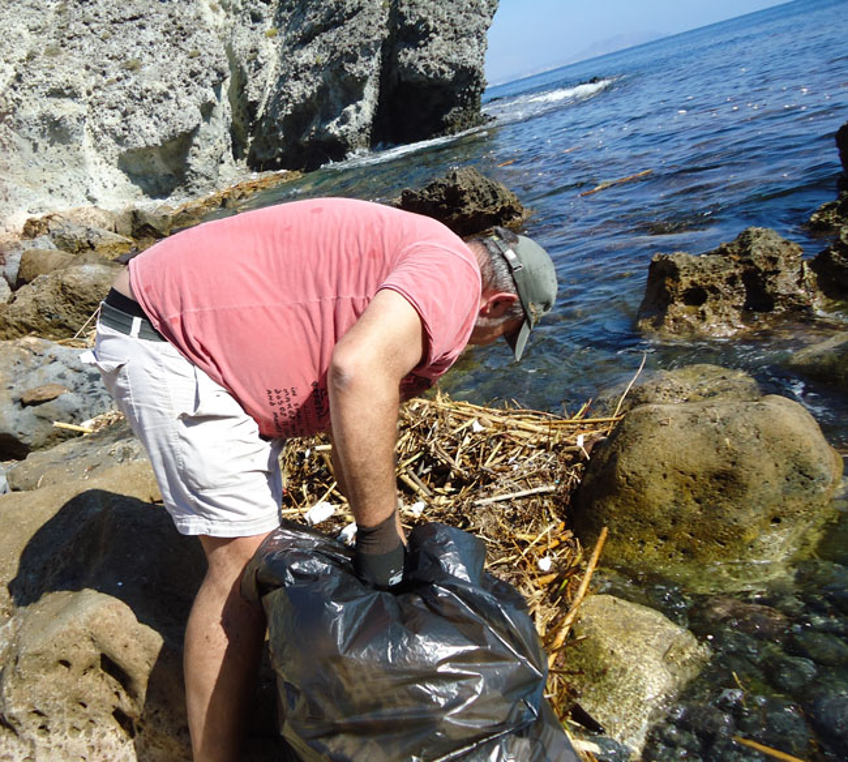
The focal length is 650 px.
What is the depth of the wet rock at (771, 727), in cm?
227.9
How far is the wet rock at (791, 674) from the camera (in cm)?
245.5
